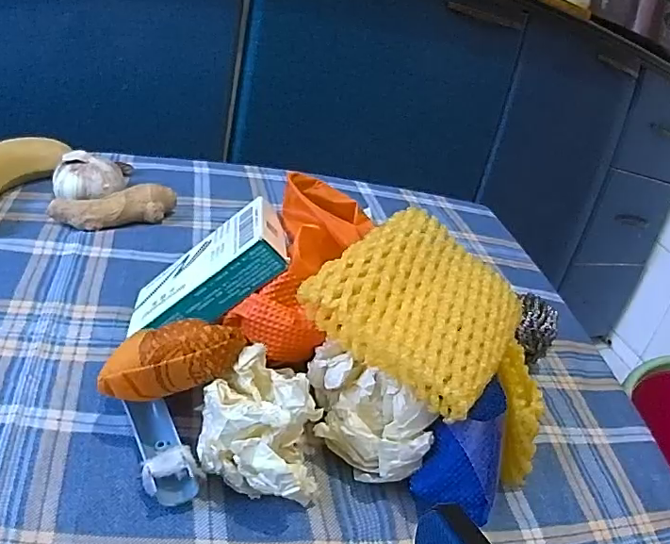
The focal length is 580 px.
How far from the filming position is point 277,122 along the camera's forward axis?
2.469 ft

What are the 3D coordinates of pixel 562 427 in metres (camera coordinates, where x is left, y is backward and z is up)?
(-0.141, -0.325, -0.087)

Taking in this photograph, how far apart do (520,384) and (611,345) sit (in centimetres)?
151.7

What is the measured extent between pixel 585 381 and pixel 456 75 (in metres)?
0.596

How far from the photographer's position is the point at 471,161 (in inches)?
37.56

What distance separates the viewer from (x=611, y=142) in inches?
43.60

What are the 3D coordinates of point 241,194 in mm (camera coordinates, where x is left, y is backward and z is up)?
(75, -472, 64)

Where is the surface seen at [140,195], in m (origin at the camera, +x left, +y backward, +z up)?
(0.135, -0.394, 0.056)

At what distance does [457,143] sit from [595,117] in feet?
1.182

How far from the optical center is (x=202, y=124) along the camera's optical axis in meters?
0.708

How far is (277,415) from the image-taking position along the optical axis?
0.206 meters

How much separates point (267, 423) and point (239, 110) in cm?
58.7

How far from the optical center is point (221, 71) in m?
0.681

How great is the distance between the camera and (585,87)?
99.0 centimetres

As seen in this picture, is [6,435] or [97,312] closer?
[6,435]

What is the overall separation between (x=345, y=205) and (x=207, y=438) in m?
0.146

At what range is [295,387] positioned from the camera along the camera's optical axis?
8.92 inches

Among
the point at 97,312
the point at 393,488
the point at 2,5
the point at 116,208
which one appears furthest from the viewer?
the point at 2,5

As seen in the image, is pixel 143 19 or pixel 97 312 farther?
pixel 143 19

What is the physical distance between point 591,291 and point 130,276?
1.303m

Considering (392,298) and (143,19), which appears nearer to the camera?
(392,298)

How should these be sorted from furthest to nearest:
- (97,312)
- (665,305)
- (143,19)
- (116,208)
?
(665,305) → (143,19) → (116,208) → (97,312)

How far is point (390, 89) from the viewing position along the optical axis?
2.647ft
